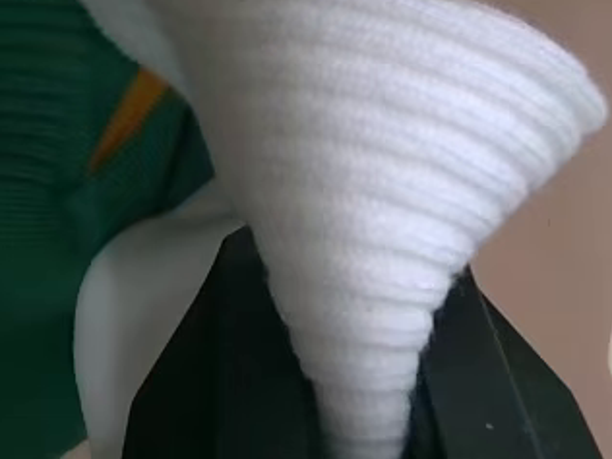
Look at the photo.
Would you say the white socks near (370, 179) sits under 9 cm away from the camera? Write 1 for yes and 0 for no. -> 1
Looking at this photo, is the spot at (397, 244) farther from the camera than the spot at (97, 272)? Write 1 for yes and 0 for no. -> 0
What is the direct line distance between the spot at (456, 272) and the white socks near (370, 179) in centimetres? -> 1.3
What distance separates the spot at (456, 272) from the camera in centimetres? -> 6.4
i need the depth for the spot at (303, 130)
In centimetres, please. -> 5.6
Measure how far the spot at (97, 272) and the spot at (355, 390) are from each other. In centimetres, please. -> 7.8
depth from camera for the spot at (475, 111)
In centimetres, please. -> 5.8
